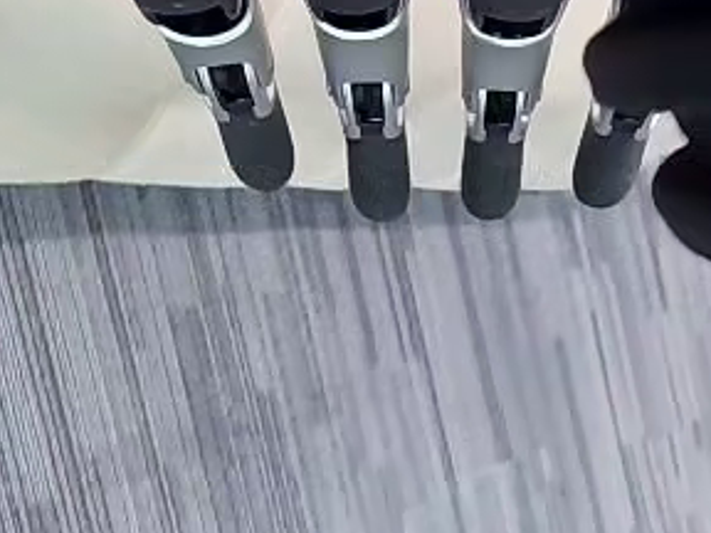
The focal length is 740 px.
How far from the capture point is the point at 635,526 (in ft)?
3.452

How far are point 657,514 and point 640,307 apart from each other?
34.4cm

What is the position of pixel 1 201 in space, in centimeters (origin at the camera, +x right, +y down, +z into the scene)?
(-28.0, -5.1, 69.5)

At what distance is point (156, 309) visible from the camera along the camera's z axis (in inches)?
29.98

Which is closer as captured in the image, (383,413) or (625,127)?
(625,127)

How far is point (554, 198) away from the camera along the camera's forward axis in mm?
1123

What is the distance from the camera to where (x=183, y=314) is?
2.547 ft

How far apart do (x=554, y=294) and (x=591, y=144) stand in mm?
942

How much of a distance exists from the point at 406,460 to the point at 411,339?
145 millimetres

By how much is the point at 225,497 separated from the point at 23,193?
0.323 m

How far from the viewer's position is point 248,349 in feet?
2.649

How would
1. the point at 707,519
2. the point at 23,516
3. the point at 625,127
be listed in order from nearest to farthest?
the point at 625,127, the point at 23,516, the point at 707,519

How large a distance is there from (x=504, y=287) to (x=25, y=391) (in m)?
0.581

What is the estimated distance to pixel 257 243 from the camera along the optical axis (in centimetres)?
84.0

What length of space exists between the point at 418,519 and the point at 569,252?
1.566 feet

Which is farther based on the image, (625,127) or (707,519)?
(707,519)

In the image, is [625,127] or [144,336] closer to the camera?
[625,127]

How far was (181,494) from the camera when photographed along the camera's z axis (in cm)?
73.2

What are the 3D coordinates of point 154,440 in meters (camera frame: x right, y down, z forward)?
(-0.177, 0.160, 0.730)

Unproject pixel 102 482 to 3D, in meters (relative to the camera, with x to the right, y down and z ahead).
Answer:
(-0.209, 0.186, 0.692)

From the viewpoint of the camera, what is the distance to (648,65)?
0.082 metres

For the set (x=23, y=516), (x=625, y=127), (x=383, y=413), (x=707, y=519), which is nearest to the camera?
(x=625, y=127)

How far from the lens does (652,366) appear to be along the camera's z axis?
1183 millimetres
